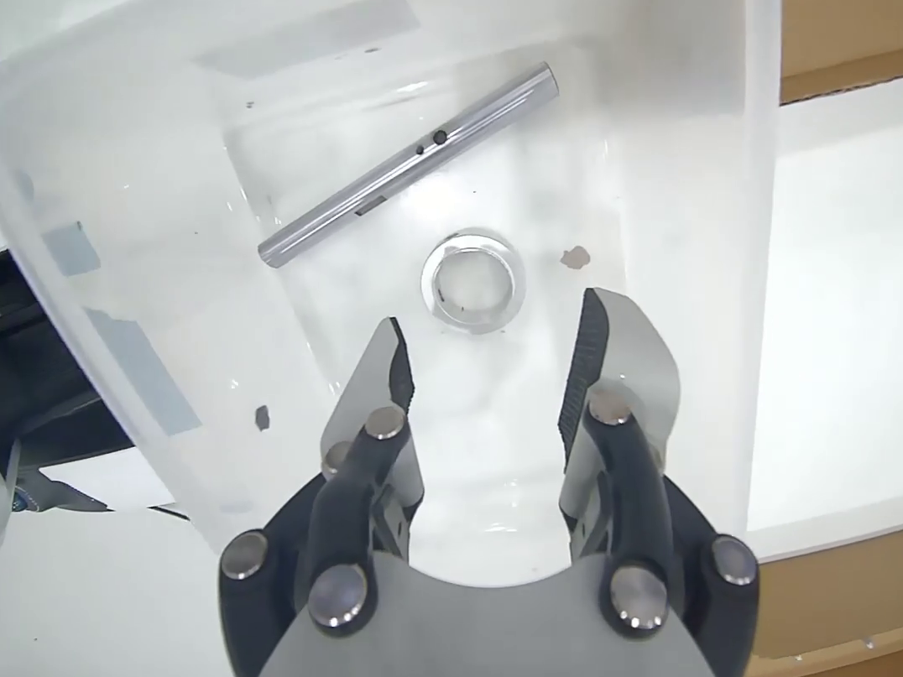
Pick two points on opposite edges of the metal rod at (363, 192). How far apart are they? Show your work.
Physical size ~ 16.1 cm
Edge pixels: (260, 257), (553, 76)
Apparent size = sqrt((553 - 260)**2 + (257 - 76)**2) = 344 px
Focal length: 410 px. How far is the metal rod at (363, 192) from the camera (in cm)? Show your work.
Depth = focal length * physical size / apparent size = 410 * 16.1 / 344 = 19.2 cm
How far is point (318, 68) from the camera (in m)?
0.173
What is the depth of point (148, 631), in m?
0.698
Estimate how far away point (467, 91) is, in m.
0.177
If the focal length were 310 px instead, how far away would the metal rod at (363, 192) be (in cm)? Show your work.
Depth = focal length * physical size / apparent size = 310 * 16.1 / 344 = 14.5 cm
